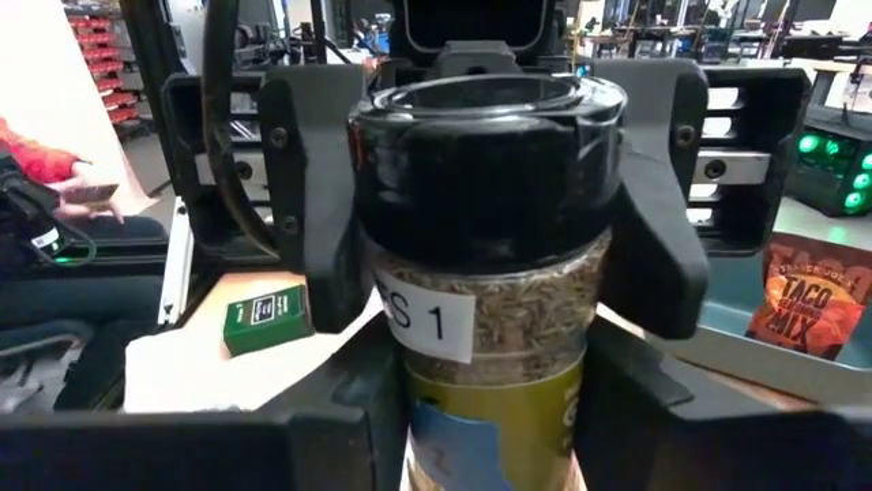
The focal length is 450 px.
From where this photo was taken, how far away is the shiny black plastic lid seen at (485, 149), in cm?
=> I'd say 5.6cm.
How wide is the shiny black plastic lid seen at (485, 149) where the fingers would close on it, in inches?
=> My estimate is 1.5in.
